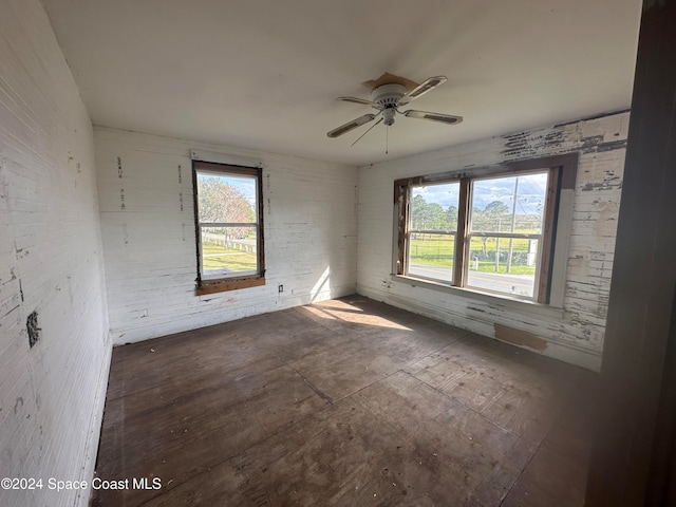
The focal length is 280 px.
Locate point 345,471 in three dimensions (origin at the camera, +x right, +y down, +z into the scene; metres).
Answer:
(0.05, 1.33, 1.71)

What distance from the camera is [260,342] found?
343cm

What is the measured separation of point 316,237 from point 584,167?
12.0ft

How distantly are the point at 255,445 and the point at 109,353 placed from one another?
7.14 feet

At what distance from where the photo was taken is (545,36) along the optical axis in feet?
5.29

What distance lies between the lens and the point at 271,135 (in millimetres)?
3443

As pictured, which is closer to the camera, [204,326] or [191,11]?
[191,11]

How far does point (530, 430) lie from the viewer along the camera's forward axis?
2.05m

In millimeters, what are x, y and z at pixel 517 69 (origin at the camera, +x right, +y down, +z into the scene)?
(1246, -1282, 1945)

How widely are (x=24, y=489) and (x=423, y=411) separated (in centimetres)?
221

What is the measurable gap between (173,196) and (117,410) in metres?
2.41

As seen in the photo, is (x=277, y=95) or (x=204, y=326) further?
(x=204, y=326)

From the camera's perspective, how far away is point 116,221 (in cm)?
324

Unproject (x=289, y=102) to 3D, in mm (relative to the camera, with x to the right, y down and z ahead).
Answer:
(-428, -1339, 2488)

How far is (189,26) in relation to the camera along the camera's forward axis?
61.5 inches

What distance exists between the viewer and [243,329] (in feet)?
12.6

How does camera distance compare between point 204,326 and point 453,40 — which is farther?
point 204,326

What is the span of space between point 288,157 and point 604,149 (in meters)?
3.86

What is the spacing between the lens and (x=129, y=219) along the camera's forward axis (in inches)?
131

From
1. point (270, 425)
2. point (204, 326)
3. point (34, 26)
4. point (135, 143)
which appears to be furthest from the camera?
point (204, 326)

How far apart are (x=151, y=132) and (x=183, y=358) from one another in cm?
266

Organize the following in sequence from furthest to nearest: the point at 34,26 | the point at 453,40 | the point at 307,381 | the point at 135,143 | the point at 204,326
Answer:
the point at 204,326 > the point at 135,143 > the point at 307,381 > the point at 453,40 > the point at 34,26

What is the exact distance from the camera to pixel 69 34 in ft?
5.28
